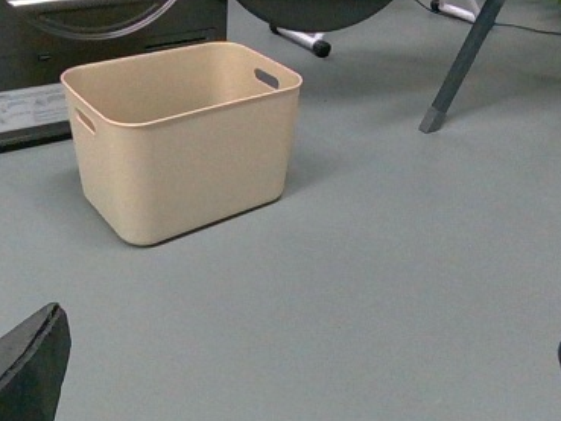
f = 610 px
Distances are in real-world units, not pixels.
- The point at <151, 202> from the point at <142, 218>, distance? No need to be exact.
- 33 millimeters
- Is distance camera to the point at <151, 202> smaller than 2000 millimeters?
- Yep
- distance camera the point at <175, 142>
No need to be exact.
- 968 millimeters
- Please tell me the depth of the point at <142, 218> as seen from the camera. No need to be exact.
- 1011 millimeters
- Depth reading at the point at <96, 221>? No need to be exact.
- 1098 millimeters
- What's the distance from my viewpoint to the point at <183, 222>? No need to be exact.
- 1057 millimeters
